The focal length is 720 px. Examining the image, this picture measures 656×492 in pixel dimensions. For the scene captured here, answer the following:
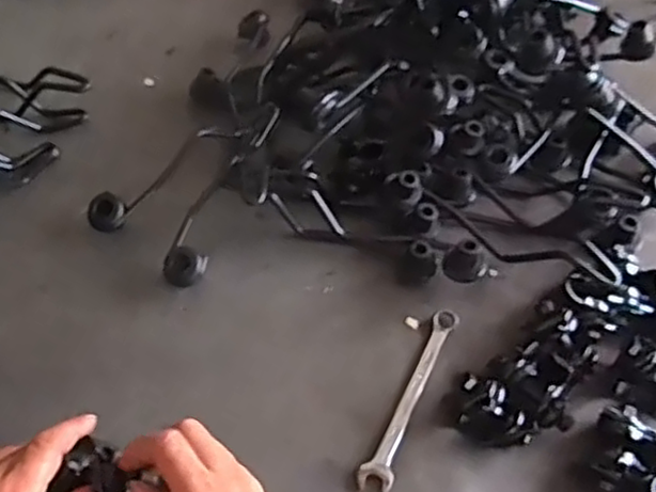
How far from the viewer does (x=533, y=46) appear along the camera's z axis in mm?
623

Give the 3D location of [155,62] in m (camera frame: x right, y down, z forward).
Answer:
(-0.185, -0.195, 0.761)

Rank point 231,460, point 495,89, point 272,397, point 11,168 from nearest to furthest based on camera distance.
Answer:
point 231,460 < point 272,397 < point 11,168 < point 495,89

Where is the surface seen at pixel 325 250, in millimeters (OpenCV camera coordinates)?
(-5, 5, 647)

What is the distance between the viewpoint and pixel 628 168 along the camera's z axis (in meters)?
0.740

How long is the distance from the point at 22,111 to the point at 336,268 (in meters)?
0.347

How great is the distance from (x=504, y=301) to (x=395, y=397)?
13.8cm

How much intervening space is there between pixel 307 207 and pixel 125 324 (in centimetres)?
19.0

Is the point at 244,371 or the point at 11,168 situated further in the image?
the point at 11,168

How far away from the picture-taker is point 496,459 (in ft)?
1.827

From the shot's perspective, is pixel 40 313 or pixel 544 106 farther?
pixel 544 106

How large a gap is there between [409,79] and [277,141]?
0.135 metres

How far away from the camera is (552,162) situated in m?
0.703

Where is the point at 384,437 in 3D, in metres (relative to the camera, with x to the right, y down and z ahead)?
(0.040, 0.145, 0.552)

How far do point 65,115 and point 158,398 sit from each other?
317mm

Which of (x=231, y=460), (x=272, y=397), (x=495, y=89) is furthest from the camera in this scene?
(x=495, y=89)

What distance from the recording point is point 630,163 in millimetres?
738

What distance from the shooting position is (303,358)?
586 millimetres

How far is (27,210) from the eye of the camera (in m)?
0.615

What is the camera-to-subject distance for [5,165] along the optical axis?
2.107ft

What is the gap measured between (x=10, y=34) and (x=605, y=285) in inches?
25.37

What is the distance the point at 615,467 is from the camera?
536 mm

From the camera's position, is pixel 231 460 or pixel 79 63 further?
pixel 79 63
